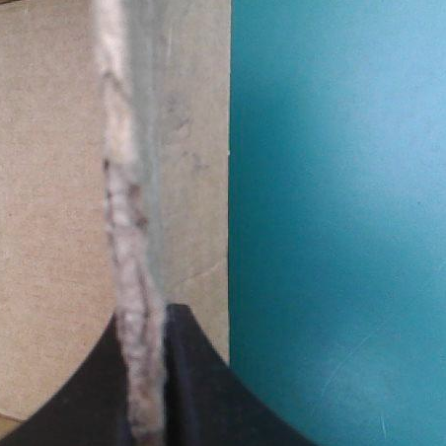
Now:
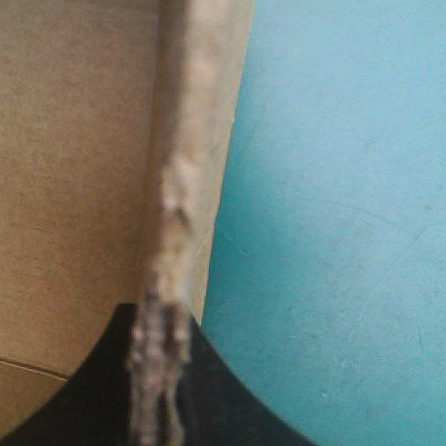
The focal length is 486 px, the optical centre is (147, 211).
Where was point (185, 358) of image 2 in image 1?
on the gripper
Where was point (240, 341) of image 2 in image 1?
hidden
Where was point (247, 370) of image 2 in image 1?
hidden
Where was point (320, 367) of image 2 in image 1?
hidden
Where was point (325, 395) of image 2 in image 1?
out of view
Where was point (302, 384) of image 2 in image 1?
hidden
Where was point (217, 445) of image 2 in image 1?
on the gripper
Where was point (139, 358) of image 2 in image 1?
on the gripper
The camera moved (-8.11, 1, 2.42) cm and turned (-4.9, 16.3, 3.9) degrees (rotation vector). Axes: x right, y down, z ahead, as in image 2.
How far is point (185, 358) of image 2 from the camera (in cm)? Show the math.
In image 1: it moves with the camera, so can't triangulate
Depth by eye ≈ 9.2 cm
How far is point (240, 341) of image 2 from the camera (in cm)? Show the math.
In image 1: hidden, so can't triangulate
Depth by eye ≈ 22.6 cm
